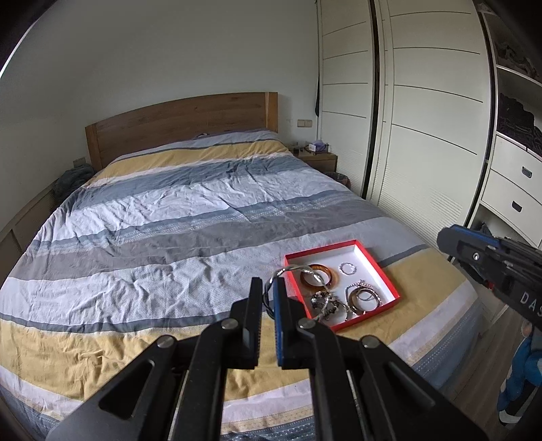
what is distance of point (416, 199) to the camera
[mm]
I'd estimate 1114 mm.

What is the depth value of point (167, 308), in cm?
Point (167, 308) sits about 38.9 cm away.

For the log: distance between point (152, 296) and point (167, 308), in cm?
About 5.8 cm apart.

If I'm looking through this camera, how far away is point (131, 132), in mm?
Looks like 1407 mm.

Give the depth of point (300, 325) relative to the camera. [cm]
Depth: 7.6 cm.

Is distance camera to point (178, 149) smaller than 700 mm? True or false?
false

